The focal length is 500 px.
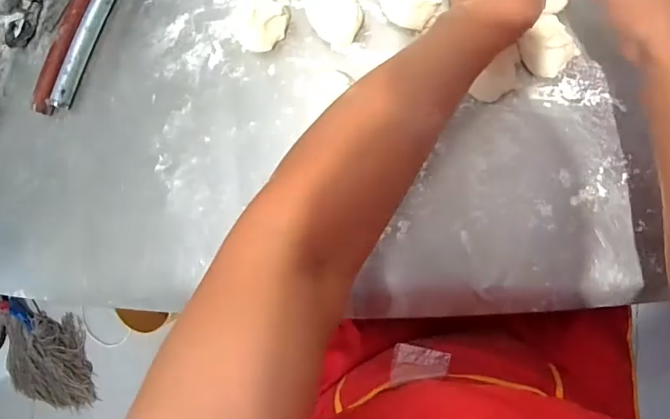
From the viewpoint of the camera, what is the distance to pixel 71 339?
1382mm

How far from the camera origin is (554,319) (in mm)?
493

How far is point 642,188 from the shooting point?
382 mm

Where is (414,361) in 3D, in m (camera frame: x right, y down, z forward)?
(0.063, 0.127, 0.395)

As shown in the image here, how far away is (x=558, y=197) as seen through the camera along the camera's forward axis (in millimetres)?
397

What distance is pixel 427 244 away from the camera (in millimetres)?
421

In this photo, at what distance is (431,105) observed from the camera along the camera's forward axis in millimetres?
294

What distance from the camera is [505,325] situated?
512 mm

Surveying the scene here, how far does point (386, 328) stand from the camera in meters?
0.52

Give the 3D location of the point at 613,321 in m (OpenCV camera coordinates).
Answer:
(0.305, 0.129, 0.479)

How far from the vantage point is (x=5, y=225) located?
1.698 ft
